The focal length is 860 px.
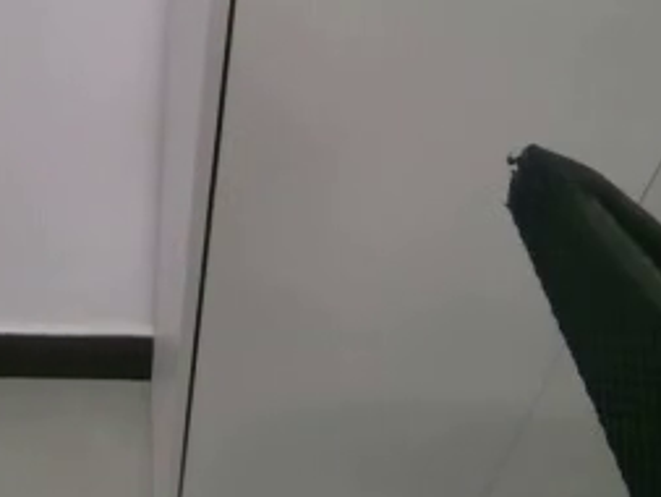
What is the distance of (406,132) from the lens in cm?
40.7

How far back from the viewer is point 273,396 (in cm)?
53.3

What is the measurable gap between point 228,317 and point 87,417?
1.275 feet

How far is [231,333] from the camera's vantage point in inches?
18.95

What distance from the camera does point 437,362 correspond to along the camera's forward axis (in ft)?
1.771

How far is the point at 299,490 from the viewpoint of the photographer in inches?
24.55

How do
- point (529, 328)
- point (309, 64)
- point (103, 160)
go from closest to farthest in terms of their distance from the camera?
point (309, 64), point (529, 328), point (103, 160)

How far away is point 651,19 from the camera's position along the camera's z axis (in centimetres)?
39.7

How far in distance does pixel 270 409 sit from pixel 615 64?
0.279 metres

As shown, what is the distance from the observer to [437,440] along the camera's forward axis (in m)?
0.608

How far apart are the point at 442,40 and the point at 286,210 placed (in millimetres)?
108

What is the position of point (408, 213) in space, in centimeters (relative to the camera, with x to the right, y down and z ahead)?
(3.6, -1.8, 44.4)

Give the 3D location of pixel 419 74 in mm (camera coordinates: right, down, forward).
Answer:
(37, -76, 387)

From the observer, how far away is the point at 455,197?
0.444 metres

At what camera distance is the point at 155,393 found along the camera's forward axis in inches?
29.28

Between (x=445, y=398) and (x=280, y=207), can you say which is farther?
(x=445, y=398)

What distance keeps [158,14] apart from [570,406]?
379 millimetres

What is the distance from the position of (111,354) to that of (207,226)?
0.423m

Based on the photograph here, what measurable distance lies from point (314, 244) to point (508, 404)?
8.34 inches

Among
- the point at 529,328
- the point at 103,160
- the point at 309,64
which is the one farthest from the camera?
the point at 103,160

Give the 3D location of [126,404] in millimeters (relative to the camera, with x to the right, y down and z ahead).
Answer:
(-199, 152, 816)

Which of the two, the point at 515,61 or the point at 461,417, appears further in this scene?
the point at 461,417
